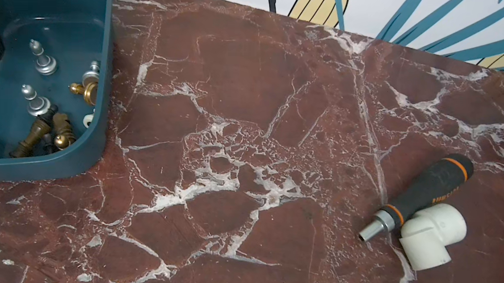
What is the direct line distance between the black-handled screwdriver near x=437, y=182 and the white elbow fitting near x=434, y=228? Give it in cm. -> Around 5.3 cm, point to point.
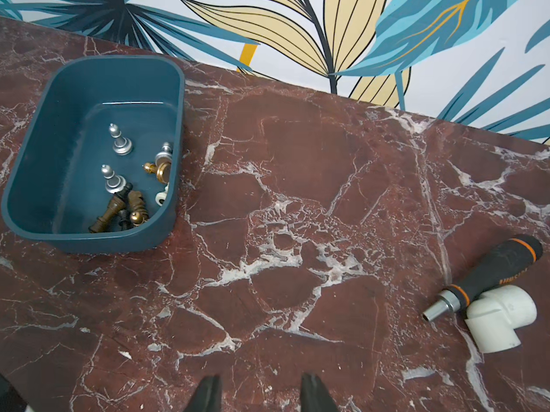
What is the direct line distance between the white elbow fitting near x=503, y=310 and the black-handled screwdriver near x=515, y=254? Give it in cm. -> Around 6.6 cm, point to point.
